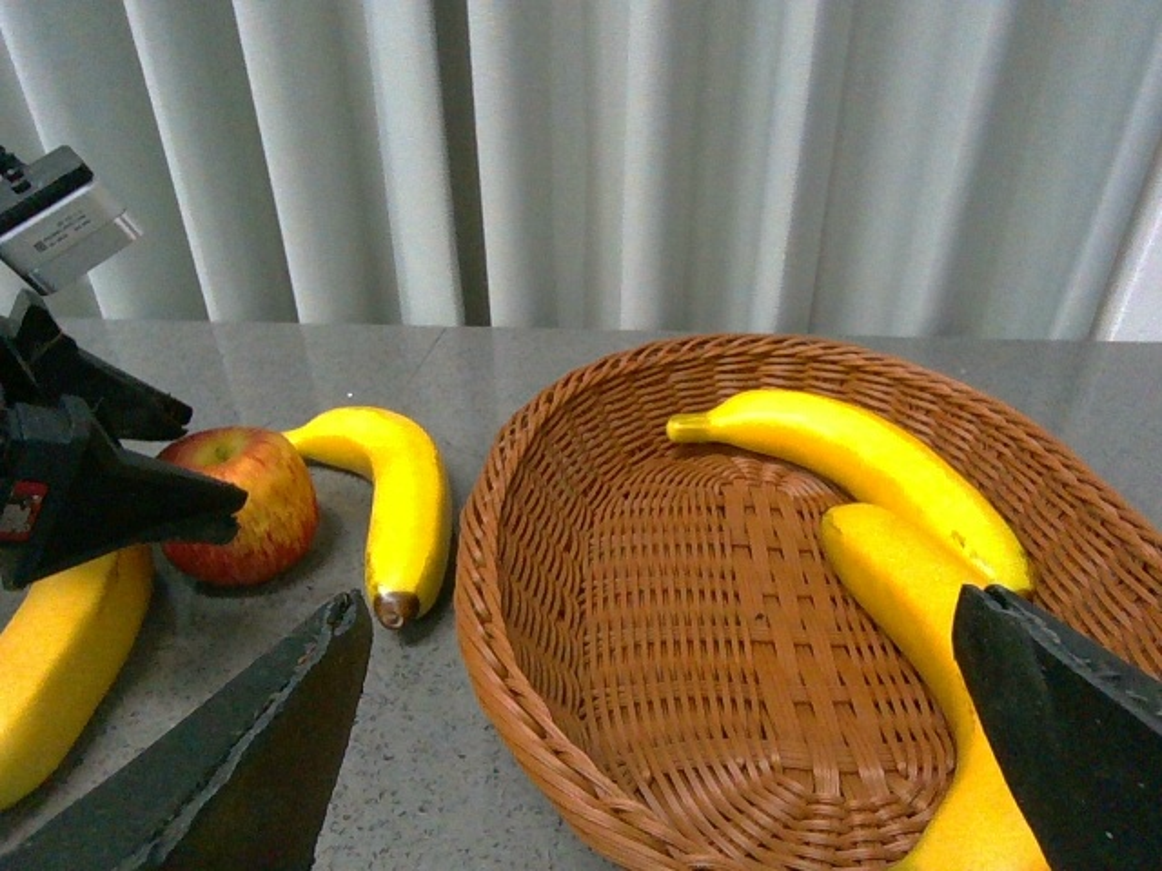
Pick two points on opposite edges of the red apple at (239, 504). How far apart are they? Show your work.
Real size ≈ 7.4 cm
Edge pixels: (237, 426), (243, 584)
Size in the image = √((243 - 237)² + (584 - 426)²) = 158 px
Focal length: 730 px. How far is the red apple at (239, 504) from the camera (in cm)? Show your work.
Depth = focal length · real size / size in the image = 730 · 7.4 / 158 = 34.2 cm
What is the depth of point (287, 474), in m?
0.34
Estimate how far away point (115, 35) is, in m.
0.56
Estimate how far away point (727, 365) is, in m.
0.42
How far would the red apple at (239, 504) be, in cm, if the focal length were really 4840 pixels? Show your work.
Depth = focal length · real size / size in the image = 4840 · 7.4 / 158 = 226.7 cm
